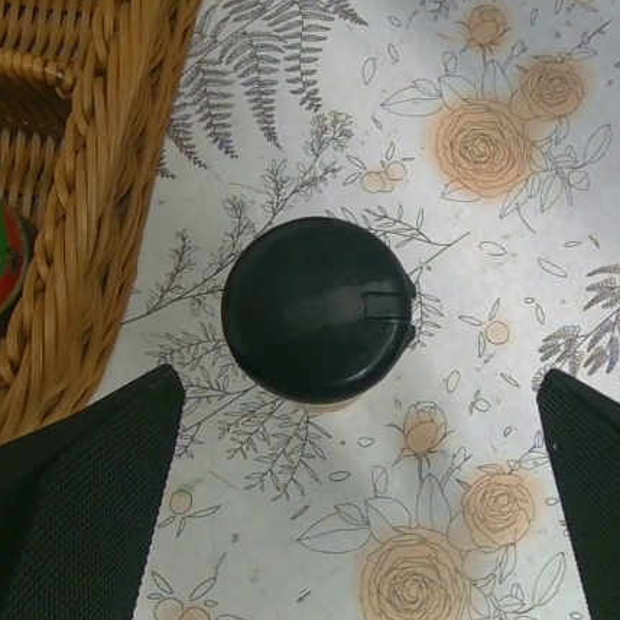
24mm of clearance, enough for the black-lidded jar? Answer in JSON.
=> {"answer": false}
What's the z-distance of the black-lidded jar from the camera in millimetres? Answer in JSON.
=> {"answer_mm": 130}
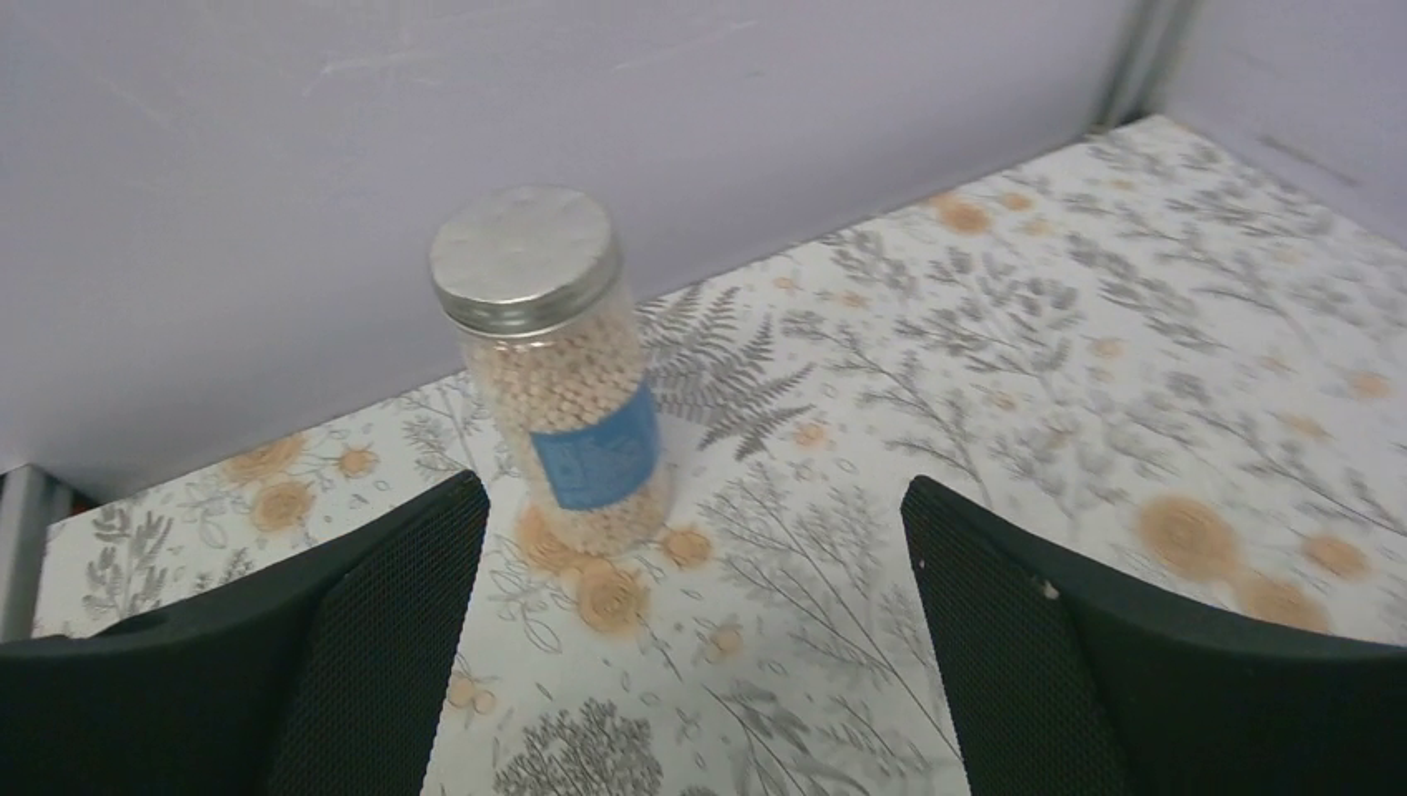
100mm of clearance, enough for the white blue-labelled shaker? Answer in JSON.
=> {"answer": true}
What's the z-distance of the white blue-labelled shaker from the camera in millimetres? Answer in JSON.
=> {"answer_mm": 227}
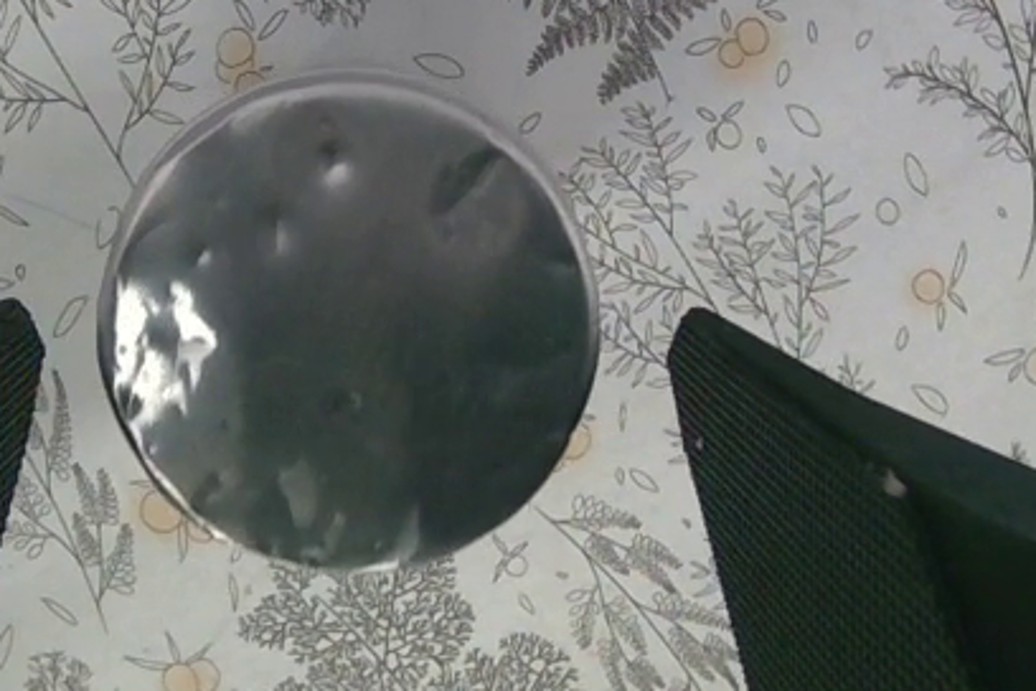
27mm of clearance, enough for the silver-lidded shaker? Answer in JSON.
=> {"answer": false}
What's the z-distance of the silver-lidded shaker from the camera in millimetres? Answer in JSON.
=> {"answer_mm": 120}
